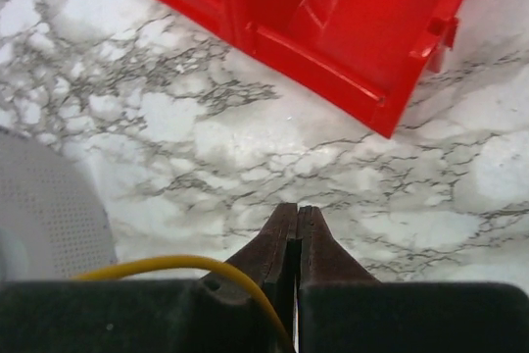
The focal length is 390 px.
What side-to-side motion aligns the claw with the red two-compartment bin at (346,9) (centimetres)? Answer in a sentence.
The off-center distance of the red two-compartment bin at (346,9) from the gripper centerline is 2.9 cm right.
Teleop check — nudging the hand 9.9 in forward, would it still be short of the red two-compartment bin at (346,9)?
No.
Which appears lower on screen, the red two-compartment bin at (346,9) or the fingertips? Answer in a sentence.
The fingertips are lower in the photo.
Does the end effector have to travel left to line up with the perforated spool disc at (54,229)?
Yes.
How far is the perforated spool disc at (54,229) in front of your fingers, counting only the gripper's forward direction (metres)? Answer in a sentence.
The approach-axis offset between the TCP and the perforated spool disc at (54,229) is 0.069 m.
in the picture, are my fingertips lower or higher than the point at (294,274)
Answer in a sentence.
In the picture, the fingertips appear higher than the point at (294,274).
